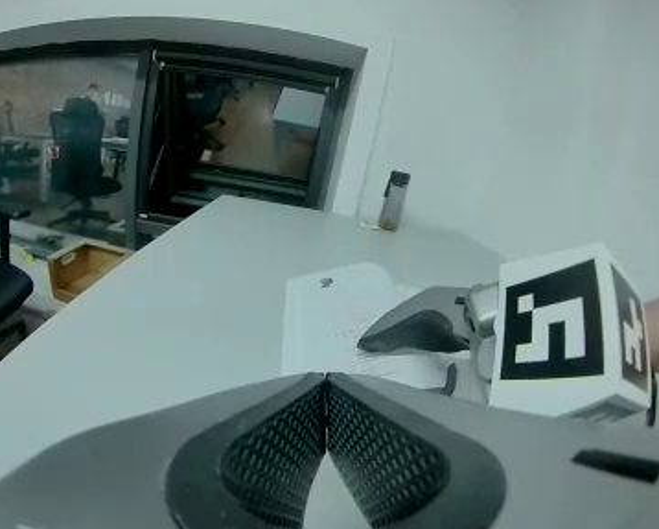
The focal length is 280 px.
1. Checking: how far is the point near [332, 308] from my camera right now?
roughly 36.2 cm
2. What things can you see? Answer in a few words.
Gripper jaws, marker cube, table, paper, bottle, office chairs, wooden box, window
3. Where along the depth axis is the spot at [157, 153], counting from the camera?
roughly 119.8 cm
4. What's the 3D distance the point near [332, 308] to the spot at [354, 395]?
roughly 27.2 cm
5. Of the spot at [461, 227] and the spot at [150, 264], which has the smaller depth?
the spot at [150, 264]
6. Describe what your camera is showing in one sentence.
A closed gripper points over a white table with a white paper-like item on it, while a second gripper with a black-and-white marker cube reaches in from the right and an office can be seen through the glass behind.
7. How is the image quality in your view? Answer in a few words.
Somewhat soft, with a pale greenish tint
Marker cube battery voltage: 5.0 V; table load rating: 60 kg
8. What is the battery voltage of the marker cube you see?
The marker cube's battery voltage is 5.0 V.
